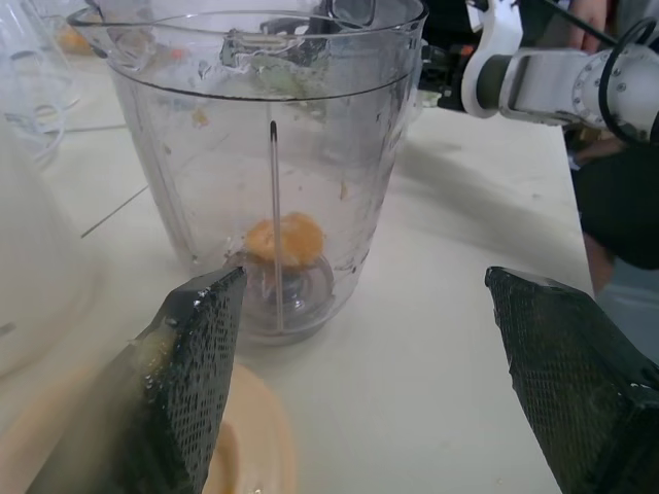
1. Guess how far the surface at [624, 73] is from the lens.
10.4 inches.
2. Tell me which of the surface at [309, 129] and the surface at [419, 146] is more distant from the lens.
The surface at [419, 146].
3. Is the surface at [9, 309] in excess of 20 inches from the lens? Reply YES or NO.
NO.
4. Which object lies further away from the lens, the surface at [562, 155] or the surface at [320, 371]?
The surface at [562, 155].
5. Tell me the distance from the camera to the surface at [37, 373].
8.7 inches.
